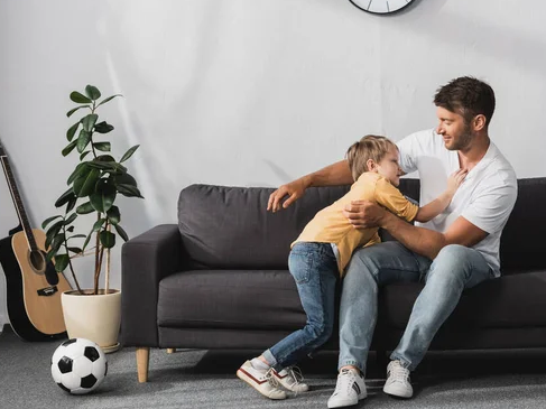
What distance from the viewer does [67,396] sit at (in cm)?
286

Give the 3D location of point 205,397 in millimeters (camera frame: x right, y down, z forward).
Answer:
(-224, 641, 2813)

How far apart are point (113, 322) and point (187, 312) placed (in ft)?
2.56

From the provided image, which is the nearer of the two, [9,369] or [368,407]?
[368,407]

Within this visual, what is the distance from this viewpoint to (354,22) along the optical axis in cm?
386

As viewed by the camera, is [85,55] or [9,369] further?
[85,55]

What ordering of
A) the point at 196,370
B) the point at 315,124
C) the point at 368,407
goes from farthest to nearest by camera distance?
the point at 315,124, the point at 196,370, the point at 368,407

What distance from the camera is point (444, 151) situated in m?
3.08

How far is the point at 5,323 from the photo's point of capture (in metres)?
4.11

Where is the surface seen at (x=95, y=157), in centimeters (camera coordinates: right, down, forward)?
(-78, -21, 374)

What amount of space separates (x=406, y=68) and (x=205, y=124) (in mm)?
964

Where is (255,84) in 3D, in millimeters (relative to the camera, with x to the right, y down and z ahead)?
(-83, -558, 3919)

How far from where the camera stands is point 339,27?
3866mm

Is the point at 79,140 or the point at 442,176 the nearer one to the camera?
the point at 442,176

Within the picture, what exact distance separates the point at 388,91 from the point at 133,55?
3.95ft

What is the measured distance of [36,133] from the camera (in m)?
4.04

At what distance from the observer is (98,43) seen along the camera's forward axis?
399 centimetres

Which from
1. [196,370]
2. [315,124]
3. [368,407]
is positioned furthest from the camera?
[315,124]

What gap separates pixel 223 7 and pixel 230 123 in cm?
54

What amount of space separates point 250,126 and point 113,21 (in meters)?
0.81

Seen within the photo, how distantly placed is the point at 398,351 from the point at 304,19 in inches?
69.9

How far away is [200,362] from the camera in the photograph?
10.9ft

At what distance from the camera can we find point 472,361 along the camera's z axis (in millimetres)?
3235
